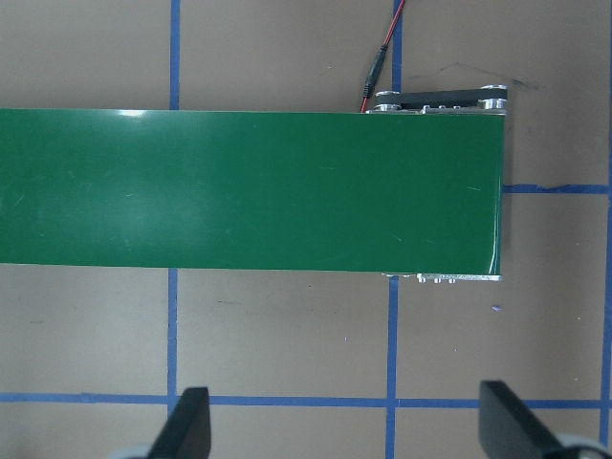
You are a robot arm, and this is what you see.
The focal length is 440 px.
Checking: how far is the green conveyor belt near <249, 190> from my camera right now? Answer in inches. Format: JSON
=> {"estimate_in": 16.6}
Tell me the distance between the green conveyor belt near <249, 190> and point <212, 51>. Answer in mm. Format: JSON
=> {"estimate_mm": 175}
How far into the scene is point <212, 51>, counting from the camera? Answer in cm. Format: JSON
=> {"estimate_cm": 48.1}
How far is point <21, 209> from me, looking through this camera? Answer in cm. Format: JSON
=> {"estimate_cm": 42.4}
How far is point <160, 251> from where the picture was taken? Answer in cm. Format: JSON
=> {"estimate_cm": 42.5}
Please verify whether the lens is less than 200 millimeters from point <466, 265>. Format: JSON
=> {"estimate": false}
